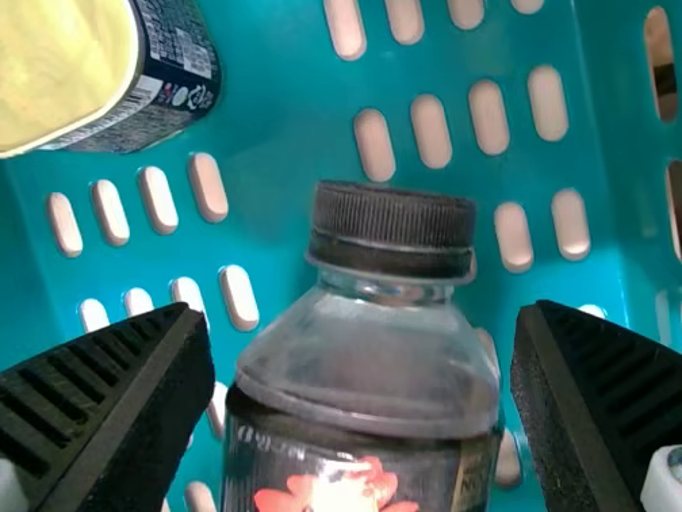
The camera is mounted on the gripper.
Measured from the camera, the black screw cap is 11.4 cm away.
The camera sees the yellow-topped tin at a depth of 11.7 cm.
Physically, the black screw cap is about 3.8 cm in length.
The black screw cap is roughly 1.9 cm across.
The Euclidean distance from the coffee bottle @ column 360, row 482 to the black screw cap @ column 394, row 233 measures 5.2 cm.
